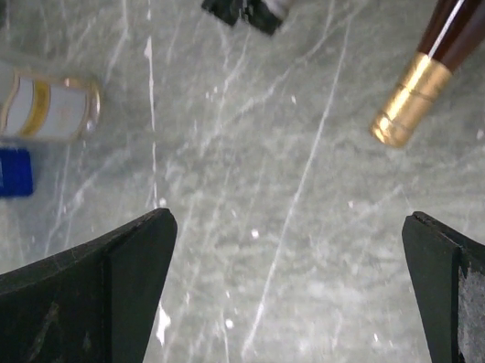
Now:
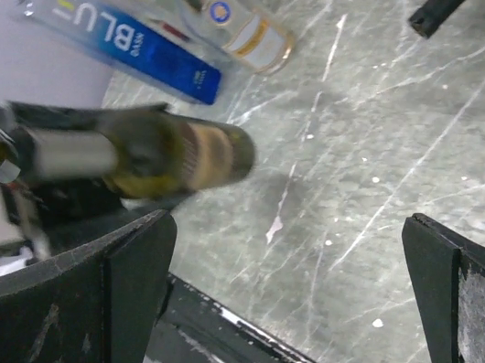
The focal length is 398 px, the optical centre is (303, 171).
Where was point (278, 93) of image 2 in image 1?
[107, 158]
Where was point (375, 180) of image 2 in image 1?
[255, 234]
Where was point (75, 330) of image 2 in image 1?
on the gripper
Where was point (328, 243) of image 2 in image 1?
[230, 324]
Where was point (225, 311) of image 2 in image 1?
out of view
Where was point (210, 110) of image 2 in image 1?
[33, 201]
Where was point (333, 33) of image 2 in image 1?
[144, 65]
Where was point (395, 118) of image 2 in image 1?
[251, 153]
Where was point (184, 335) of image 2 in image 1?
out of view
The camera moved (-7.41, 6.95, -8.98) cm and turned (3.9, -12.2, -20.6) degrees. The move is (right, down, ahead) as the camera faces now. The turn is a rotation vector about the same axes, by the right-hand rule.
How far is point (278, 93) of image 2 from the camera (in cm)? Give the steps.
Match in image 1: (107, 158)
Lens distortion: small
With the camera's turn undone = (107, 158) rotated by (-3.9, 12.2, 20.6) degrees = (213, 136)
Shift in x = 213 − 278 = -65 px
Pixels from centre = 213 − 303 = -90 px
Depth = (focal length × move right − pixels from centre × move ahead) / shift = (398 × (-7.41) − (-90) × (-8.98)) / (-65) = (-2949.18 − 808.2) / (-65) = -3757.38 / (-65) = 57.8 cm
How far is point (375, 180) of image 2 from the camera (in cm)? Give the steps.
Match in image 1: (255, 234)
Lens distortion: small
With the camera's turn undone = (255, 234) rotated by (-3.9, 12.2, 20.6) degrees = (314, 255)
Shift in y = 255 − 180 = 75 px
Pixels from centre = 255 − 171 = 84 px
Depth = (focal length × move down − pixels from centre × move ahead) / shift = (398 × 6.95 − 84 × (-8.98)) / 75 = (2766.1 − (-754.32)) / 75 = 3520.42 / 75 = 46.9 cm
